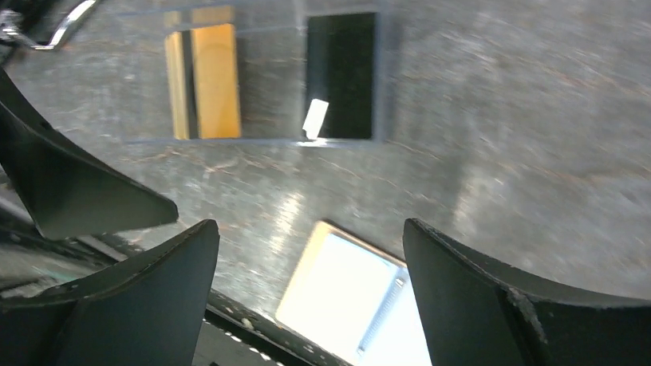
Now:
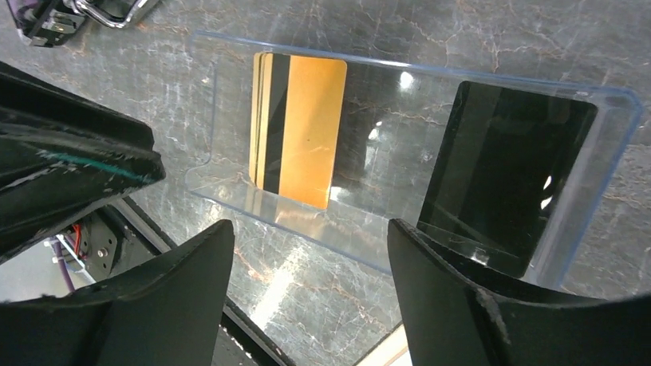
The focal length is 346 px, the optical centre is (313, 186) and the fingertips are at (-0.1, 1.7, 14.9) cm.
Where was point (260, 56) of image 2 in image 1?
[169, 36]
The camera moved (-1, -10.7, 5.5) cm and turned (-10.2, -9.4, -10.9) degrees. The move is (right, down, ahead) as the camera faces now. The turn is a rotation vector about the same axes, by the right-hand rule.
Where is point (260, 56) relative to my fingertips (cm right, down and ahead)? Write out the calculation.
In image 1: (169, 36)
Lens distortion: small
With the camera's turn undone = (169, 36) rotated by (10.2, 9.4, 10.9) degrees = (258, -56)
Shift in y = -56 - 56 = -112 px
Pixels from centre = -56 - 186 = -242 px
Depth = (focal length * move down - pixels from centre * move ahead) / shift = (346 * (-10.7) - (-242) * 5.5) / (-112) = (-3702.2 - (-1331)) / (-112) = -2371.2 / (-112) = 21.2 cm
Right of the camera = (x - centre x) * depth / focal length = (260 - 313) * 21.2 / 346 = -3.2 cm
Down from the camera = (y - centre y) * depth / focal length = (56 - 186) * 21.2 / 346 = -8.0 cm
Offset = (right, down, depth) - fingertips = (-3.2, -8.0, 21.2) - (-0.1, 1.7, 14.9) = (-3.1, -9.7, 6.3) cm
If I closed now, would that point be between the fingertips? no
